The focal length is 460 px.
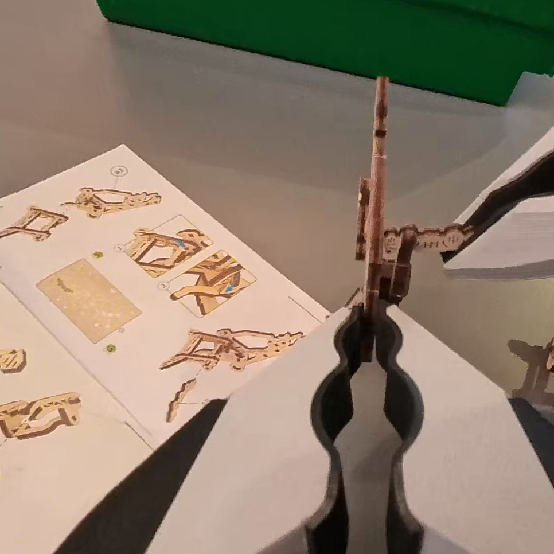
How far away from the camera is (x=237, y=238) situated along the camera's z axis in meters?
0.24

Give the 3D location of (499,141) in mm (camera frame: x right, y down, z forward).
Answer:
(140, -81, 283)

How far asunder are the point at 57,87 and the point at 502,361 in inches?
11.12

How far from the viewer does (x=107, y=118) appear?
292 mm

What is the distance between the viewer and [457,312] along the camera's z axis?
206 millimetres

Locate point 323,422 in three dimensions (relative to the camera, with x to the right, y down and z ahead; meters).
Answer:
(0.010, 0.032, 0.094)

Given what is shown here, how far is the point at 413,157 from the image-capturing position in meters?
0.27

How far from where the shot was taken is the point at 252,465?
77 mm

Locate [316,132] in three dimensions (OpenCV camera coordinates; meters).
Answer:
(0.027, -0.080, 0.287)

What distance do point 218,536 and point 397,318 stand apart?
72mm

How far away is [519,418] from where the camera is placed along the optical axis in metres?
0.08

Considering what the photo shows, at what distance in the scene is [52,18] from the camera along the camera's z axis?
1.157 ft

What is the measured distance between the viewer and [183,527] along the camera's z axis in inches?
2.66

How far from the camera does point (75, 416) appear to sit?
17.6 cm
